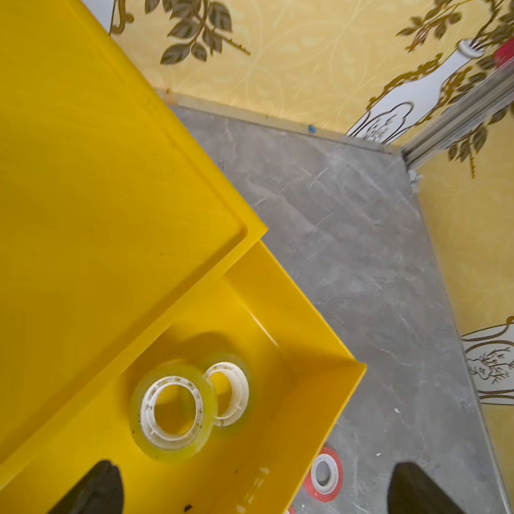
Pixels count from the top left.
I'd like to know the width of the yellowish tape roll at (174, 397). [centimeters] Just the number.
4.8
